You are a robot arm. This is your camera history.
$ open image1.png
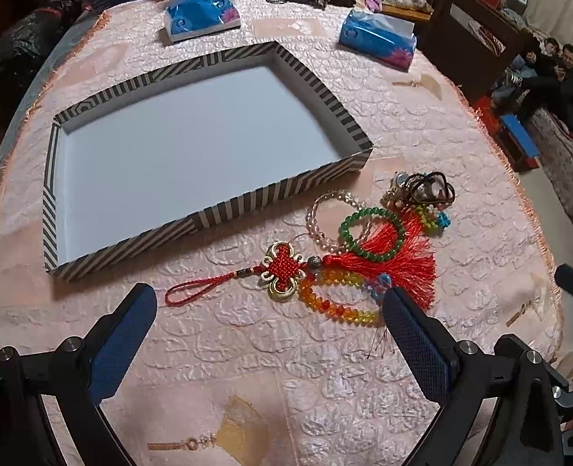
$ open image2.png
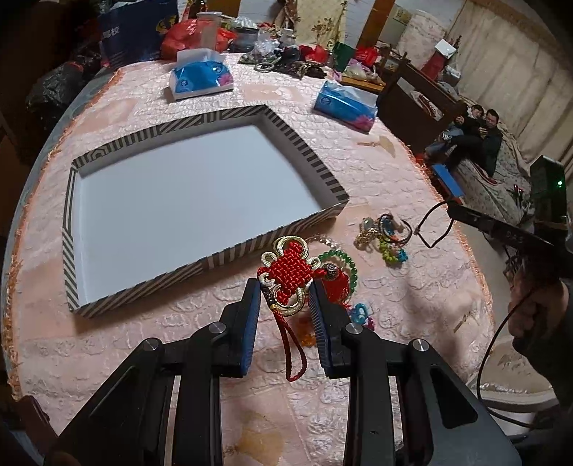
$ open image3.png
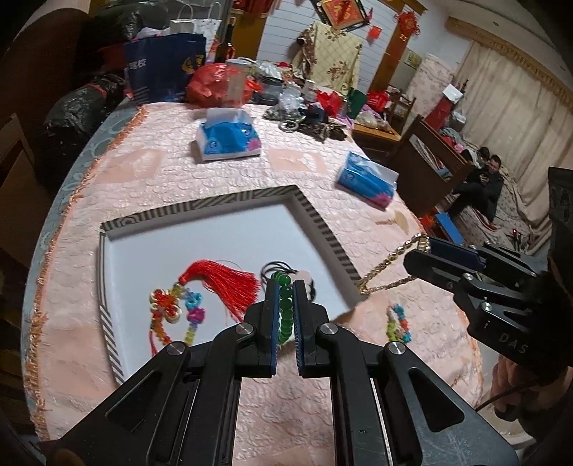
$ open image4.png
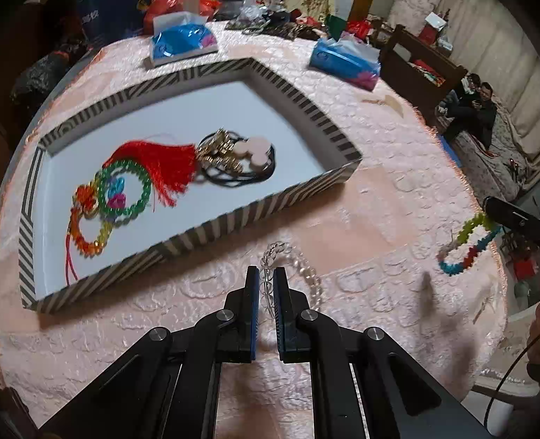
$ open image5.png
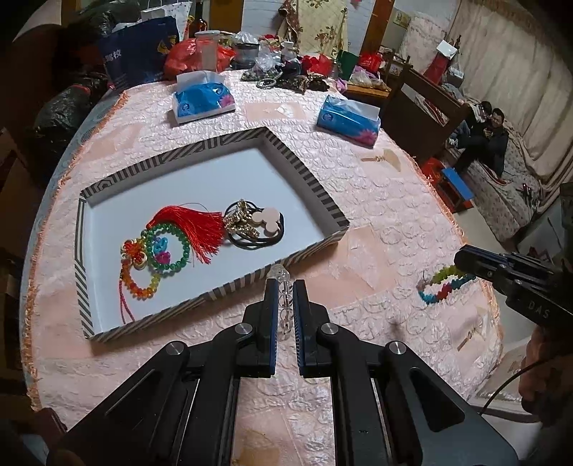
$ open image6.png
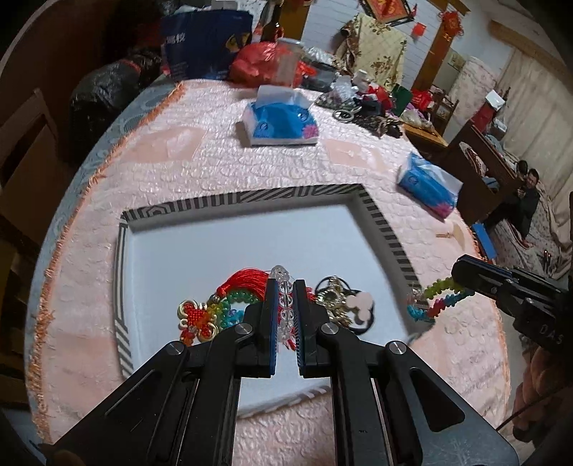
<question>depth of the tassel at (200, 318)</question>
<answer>20 cm</answer>
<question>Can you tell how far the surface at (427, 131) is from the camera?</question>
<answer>171 cm</answer>
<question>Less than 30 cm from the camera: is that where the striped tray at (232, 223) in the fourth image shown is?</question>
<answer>yes</answer>
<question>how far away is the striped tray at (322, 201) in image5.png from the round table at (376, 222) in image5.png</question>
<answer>10 cm</answer>
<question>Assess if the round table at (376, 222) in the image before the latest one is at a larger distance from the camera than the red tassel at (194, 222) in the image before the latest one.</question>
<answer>yes</answer>
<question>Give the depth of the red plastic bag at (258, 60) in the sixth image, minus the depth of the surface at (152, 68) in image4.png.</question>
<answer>19 cm</answer>
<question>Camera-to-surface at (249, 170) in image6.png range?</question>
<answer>33 cm</answer>
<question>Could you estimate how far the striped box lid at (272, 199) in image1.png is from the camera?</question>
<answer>24 cm</answer>
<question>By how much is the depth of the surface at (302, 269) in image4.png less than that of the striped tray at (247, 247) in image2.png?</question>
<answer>5 cm</answer>
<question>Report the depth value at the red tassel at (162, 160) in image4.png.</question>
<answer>18 cm</answer>
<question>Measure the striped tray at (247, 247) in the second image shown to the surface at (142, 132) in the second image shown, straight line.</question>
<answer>24 cm</answer>
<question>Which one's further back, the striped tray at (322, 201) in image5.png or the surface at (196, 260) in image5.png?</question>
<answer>the striped tray at (322, 201) in image5.png</answer>
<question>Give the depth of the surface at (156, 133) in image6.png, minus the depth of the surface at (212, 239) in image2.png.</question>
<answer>12 cm</answer>
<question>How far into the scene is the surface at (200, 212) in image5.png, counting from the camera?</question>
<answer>28 cm</answer>
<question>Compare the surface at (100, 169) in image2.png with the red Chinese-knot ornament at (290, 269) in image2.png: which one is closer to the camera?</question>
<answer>the red Chinese-knot ornament at (290, 269) in image2.png</answer>
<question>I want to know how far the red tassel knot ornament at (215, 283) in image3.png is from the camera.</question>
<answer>27 cm</answer>
